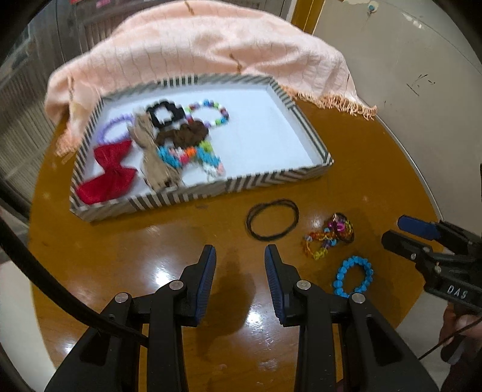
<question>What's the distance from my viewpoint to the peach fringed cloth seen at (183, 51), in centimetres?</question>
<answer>24.4 centimetres from the camera.</answer>
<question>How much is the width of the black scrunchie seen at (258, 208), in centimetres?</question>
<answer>It measures about 4.5 centimetres.</answer>
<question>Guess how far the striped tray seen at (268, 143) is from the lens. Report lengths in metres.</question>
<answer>The depth is 0.262 metres.</answer>
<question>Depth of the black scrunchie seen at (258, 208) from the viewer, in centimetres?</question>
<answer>Depth: 21.2 centimetres.</answer>
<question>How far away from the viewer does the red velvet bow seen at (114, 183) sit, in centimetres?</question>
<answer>It's 17.5 centimetres away.</answer>
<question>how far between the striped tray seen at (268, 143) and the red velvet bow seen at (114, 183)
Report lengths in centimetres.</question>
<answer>About 21.5 centimetres apart.</answer>
